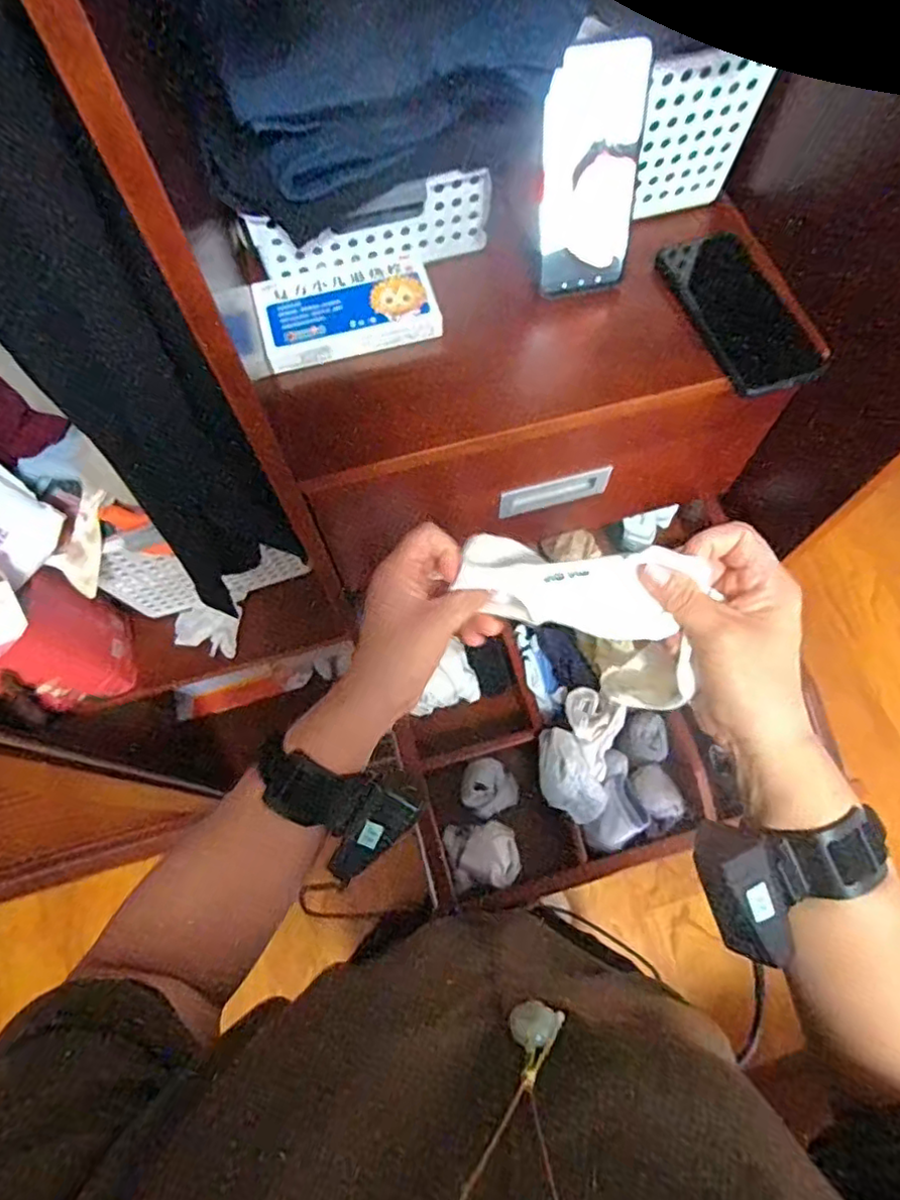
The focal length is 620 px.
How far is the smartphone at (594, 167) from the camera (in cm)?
48.7
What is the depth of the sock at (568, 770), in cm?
59.4
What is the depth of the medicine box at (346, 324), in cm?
52.3
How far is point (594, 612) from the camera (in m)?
0.355
